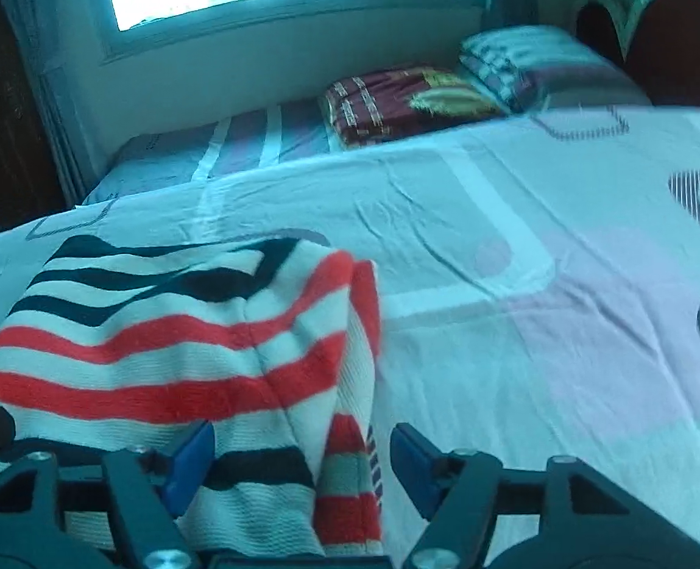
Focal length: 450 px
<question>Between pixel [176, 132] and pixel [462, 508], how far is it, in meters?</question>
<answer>1.90 meters</answer>
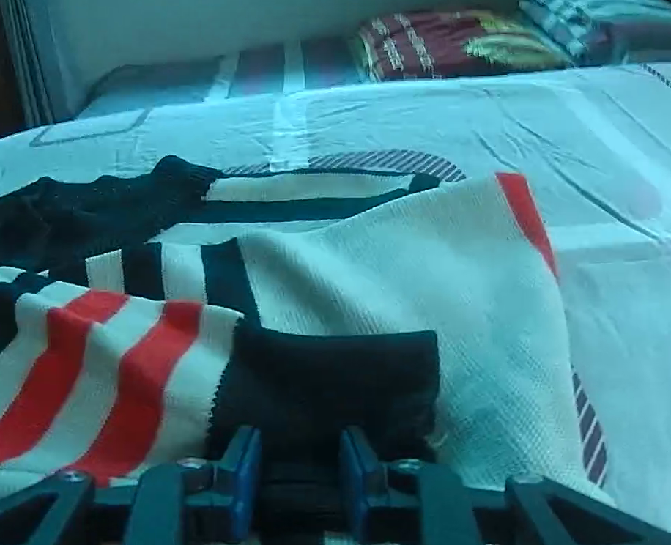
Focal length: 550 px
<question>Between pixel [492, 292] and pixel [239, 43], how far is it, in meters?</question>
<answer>1.79 meters</answer>
